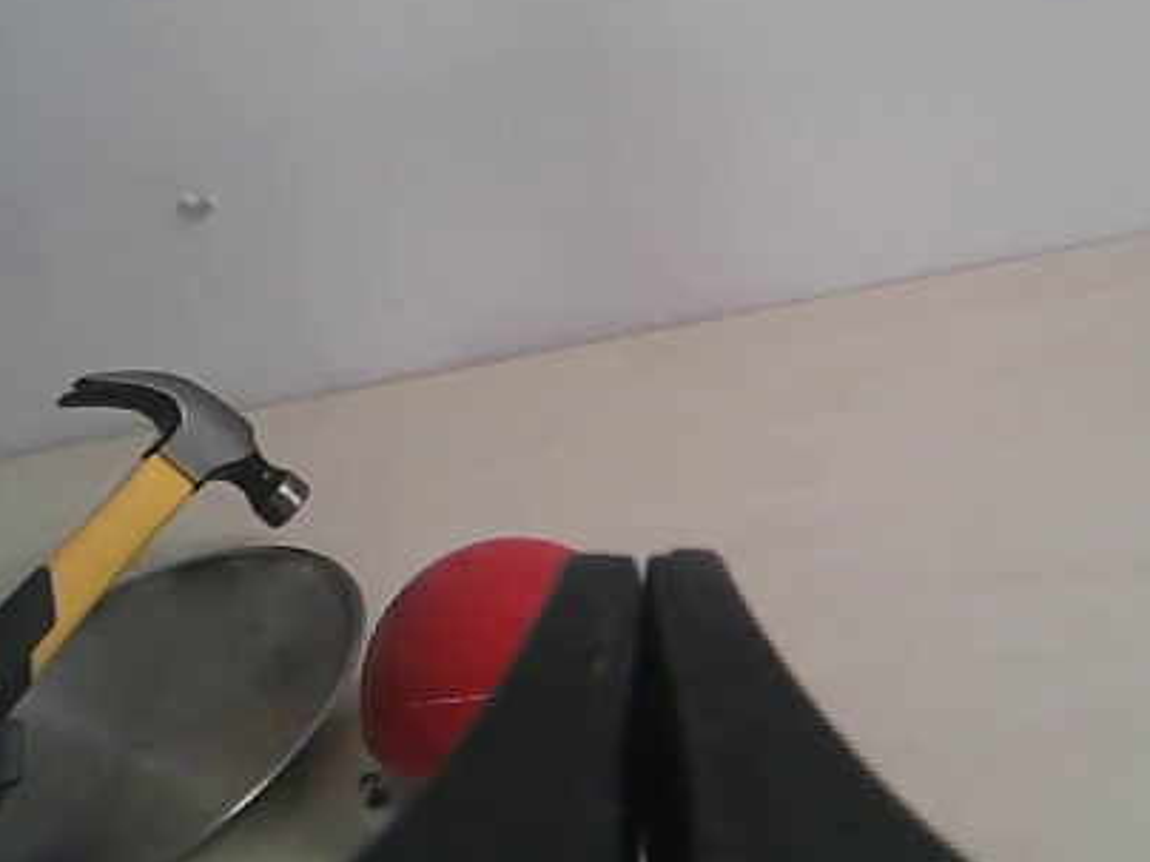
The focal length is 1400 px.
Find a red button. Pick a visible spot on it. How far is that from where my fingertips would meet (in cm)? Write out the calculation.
Where the fingertips would meet: pixel (646, 660), depth ≈ 12.0 cm
Red button: pixel (459, 678), depth ≈ 40.1 cm
Forward = object depth − fingertip depth = 40.1 − 12.0 = 28.1 cm
Right of the fingertips ≈ -5.0 cm
Down from the fingertips ≈ 8.4 cm
Total distance = √(forward² + right² + down²) = √(28.1² + (-5.0)² + 8.4²) = 29.8 cm
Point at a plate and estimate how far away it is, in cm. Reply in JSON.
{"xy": [149, 732], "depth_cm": 54.5}
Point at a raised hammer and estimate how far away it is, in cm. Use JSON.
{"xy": [149, 493], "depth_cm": 48.7}
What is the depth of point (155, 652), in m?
0.589
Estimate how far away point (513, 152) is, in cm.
68.8
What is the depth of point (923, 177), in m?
0.656
